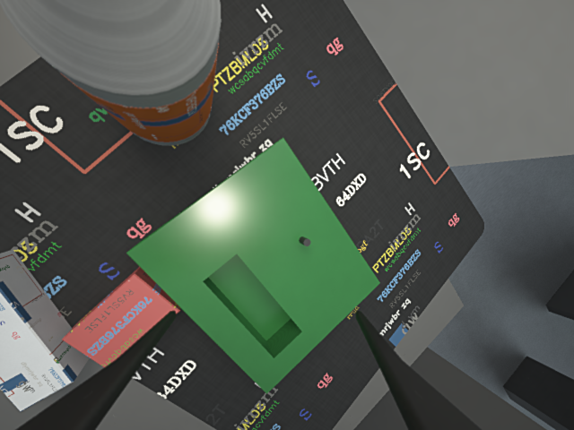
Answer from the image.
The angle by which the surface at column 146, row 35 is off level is 56 deg.
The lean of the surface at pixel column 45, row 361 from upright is 90 deg.
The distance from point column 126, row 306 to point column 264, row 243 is 10.4 centimeters.
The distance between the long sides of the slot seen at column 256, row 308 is 3.1 centimeters.
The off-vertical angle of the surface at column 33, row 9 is 35 deg.
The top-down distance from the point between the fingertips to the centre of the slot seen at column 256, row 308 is 2.3 centimeters.
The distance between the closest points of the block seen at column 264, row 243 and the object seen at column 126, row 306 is 0.4 centimeters.
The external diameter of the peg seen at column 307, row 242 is 0.6 centimeters.
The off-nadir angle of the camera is 19 deg.
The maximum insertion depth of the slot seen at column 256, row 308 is 2.5 centimeters.
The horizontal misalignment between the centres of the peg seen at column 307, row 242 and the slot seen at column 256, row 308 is 6.4 centimeters.
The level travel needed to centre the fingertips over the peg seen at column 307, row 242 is 5.2 centimeters.
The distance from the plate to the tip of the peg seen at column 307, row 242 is 1.0 centimeters.
